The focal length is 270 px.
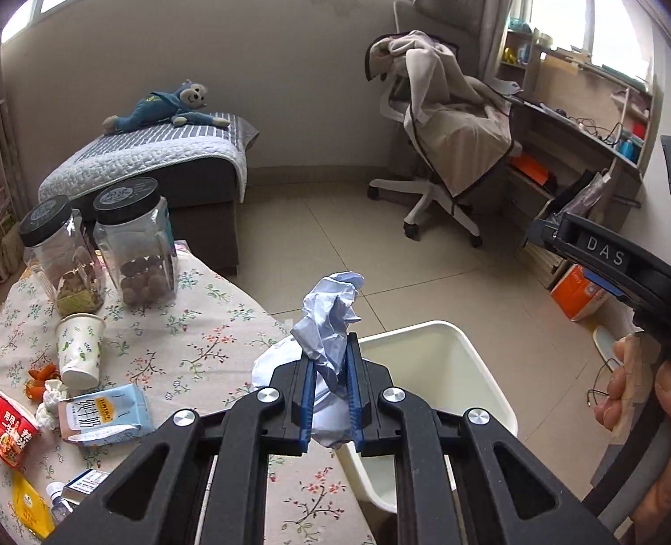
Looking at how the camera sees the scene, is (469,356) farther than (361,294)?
No

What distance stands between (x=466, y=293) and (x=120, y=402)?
0.95 meters

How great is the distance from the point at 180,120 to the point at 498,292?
1.20 metres

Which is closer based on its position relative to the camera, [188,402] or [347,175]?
[188,402]

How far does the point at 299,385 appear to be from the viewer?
3.32 inches

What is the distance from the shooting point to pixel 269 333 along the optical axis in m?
0.33

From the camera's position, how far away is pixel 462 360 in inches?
14.33

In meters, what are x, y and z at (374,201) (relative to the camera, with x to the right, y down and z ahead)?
(0.182, -0.331, 1.240)

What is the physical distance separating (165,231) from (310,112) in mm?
1016

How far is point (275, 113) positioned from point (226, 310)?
994 mm

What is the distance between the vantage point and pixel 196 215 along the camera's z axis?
22.52 inches

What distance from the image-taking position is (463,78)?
0.72 metres

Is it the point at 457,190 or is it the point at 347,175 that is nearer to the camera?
the point at 457,190

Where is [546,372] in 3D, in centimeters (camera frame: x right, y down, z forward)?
(68.5, 31.8, 64.6)

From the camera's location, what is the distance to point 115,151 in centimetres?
44.6

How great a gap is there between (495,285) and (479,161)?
1.535ft

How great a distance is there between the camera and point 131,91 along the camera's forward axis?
2.188 feet

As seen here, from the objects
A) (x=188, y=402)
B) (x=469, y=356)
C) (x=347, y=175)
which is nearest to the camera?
(x=188, y=402)

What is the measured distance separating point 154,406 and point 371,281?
0.69 meters

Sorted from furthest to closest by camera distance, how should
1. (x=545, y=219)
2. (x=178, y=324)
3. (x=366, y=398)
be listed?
(x=545, y=219) > (x=178, y=324) > (x=366, y=398)

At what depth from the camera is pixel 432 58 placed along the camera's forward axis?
629 millimetres

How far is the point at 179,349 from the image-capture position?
0.947ft

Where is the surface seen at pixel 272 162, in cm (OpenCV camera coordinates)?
(-28.7, -51.0, 117.2)
